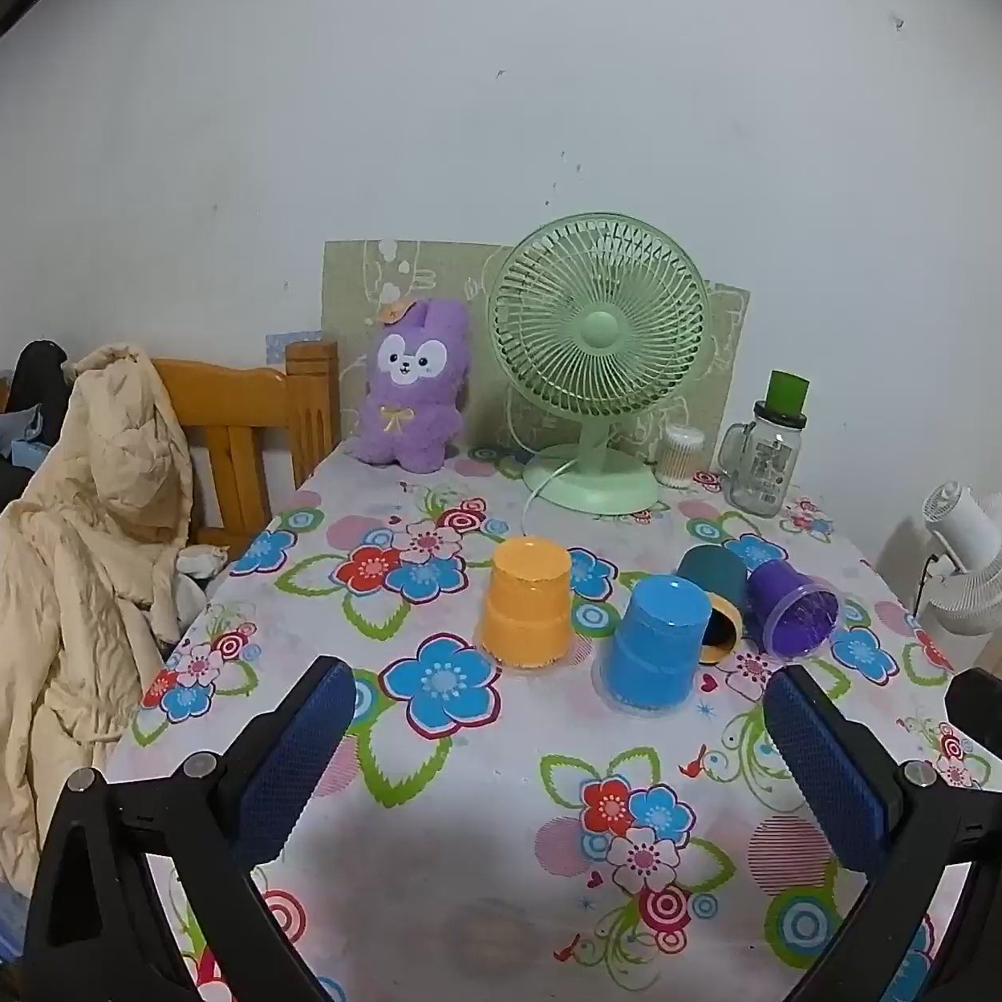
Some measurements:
Question: If a depth map placed the blue cup @ (x=656, y=642) at the distance where the green desk fan really is, would the mapped distance for the blue cup @ (x=656, y=642) be too high or too low?
Answer: Too high.

Question: Would a stick that only spans the distance from the camera to the green desk fan be long enough to touch the blue cup @ (x=656, y=642) from the camera?
Answer: Yes.

Question: Discarding the one that sits higher in the picture, which of the orange cup @ (x=526, y=612) or the green desk fan is kept?
Answer: The orange cup.

